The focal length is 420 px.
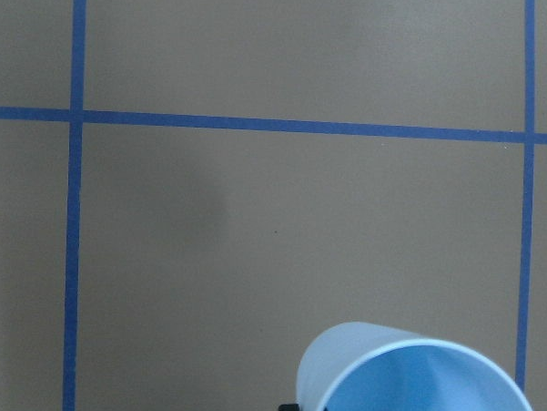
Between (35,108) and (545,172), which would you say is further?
(545,172)

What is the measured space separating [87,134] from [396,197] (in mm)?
270

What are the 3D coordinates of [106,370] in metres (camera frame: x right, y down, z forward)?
(-0.140, 0.138, 0.354)

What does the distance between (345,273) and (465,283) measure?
0.372 ft

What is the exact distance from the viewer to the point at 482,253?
38.9 centimetres

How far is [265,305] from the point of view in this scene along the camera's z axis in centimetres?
36.8

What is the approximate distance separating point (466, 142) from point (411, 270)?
12.6cm

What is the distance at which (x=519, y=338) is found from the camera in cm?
39.5

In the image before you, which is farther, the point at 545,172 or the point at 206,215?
the point at 545,172

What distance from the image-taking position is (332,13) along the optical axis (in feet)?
1.206

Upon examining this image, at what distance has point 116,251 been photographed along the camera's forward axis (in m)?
0.353

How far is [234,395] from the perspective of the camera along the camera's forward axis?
0.367m

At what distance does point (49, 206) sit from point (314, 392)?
271mm

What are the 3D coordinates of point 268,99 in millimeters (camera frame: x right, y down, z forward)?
(-4, -91, 363)

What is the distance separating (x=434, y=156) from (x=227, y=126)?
0.612ft

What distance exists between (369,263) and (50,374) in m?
0.286

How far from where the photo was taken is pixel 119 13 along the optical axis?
348 millimetres

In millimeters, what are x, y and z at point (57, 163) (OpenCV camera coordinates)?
(-177, -34, 346)

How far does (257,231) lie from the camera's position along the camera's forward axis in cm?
36.5

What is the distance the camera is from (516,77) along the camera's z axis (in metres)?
0.388
